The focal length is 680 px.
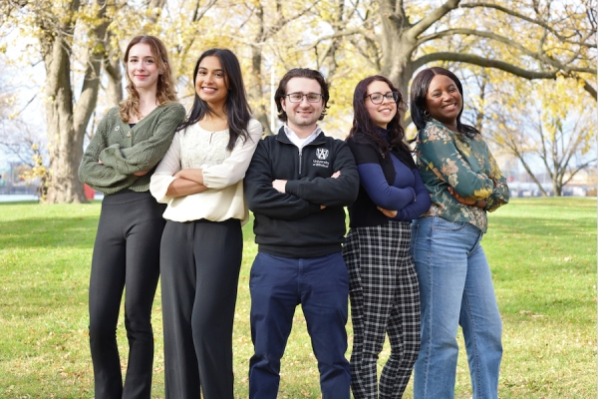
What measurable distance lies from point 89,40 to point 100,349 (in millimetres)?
14107

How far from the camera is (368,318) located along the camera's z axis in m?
3.82

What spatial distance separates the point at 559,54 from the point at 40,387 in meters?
15.2

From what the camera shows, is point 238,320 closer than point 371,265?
No

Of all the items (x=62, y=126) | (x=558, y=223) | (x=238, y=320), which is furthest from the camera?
(x=62, y=126)

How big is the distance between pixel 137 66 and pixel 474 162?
2.09 meters

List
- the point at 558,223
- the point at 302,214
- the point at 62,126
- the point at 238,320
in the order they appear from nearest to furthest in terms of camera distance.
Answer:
1. the point at 302,214
2. the point at 238,320
3. the point at 558,223
4. the point at 62,126

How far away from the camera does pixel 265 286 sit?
12.0ft

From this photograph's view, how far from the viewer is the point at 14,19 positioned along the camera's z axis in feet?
33.5

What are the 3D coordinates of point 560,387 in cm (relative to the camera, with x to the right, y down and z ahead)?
(196, 141, 510)

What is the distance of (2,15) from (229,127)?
642 cm

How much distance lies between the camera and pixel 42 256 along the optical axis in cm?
1045

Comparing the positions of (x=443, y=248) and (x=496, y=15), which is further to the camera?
(x=496, y=15)

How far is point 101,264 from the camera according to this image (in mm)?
3891

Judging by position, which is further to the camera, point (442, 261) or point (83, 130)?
point (83, 130)

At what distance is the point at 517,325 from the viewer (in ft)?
23.6

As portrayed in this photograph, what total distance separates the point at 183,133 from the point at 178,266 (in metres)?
0.79

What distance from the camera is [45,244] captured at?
37.8 feet

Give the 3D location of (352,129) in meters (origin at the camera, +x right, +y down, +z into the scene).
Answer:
(0.32, -0.42, 4.08)

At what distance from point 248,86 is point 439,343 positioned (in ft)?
69.1

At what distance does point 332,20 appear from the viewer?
20.9 metres

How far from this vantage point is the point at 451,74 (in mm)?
4148

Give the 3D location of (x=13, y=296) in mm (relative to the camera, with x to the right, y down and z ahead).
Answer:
(-3421, 1164, 8148)
